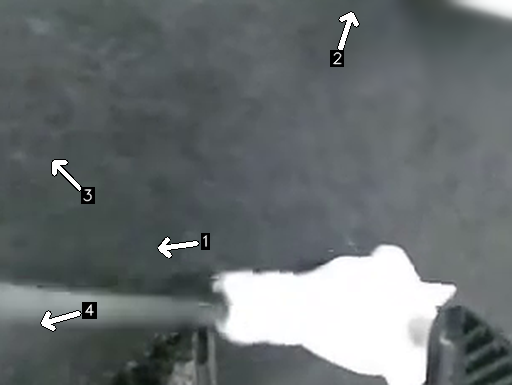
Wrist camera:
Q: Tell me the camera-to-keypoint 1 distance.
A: 0.119 m
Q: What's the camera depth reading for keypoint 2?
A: 0.112 m
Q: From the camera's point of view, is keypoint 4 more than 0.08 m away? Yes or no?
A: yes
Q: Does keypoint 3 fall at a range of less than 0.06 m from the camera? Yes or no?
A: no
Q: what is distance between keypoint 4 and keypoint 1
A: 0.021 m
